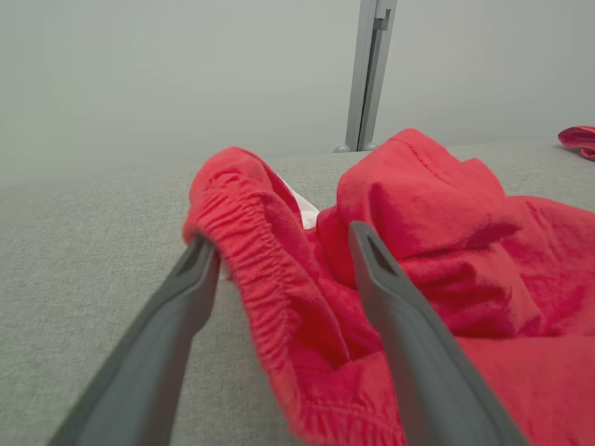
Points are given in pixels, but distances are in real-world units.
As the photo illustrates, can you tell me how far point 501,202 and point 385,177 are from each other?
0.05 metres

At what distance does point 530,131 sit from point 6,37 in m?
1.09

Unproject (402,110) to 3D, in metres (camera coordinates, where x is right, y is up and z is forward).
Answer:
(0.228, 0.246, 0.698)

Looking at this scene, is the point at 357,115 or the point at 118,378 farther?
the point at 357,115

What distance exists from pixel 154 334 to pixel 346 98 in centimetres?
67.0

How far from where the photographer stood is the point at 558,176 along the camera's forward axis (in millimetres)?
352

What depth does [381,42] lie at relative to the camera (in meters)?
0.61

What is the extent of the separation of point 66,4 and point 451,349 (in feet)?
2.28

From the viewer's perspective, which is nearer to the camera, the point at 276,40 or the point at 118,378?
the point at 118,378

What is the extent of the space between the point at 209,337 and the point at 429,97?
0.69m

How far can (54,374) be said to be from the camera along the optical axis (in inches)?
6.85

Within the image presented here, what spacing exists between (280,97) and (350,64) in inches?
5.85

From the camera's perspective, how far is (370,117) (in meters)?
0.70

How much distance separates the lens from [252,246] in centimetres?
9.5

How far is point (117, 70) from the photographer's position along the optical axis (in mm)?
562

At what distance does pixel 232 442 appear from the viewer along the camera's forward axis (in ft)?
0.50

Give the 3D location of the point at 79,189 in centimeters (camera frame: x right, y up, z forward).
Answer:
(-23.4, 3.6, 34.2)

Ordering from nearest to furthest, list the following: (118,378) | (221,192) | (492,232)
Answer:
(118,378) < (221,192) < (492,232)

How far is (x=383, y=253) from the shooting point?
0.288 ft

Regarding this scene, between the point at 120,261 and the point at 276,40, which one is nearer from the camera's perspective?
the point at 120,261

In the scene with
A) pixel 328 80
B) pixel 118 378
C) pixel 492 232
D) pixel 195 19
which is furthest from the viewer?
pixel 328 80

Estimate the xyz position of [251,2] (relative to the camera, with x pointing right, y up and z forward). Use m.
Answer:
(-0.078, 0.374, 0.532)

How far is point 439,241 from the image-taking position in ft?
0.44
